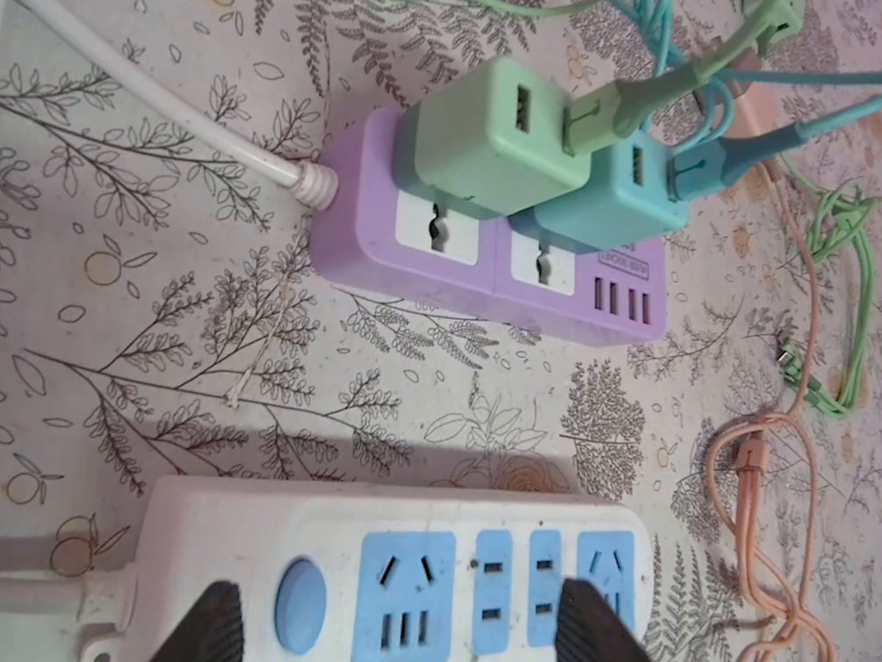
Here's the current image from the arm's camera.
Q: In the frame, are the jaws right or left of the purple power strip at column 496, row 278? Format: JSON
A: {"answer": "left"}
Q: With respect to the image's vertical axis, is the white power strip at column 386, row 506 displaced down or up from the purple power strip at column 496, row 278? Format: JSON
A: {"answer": "down"}
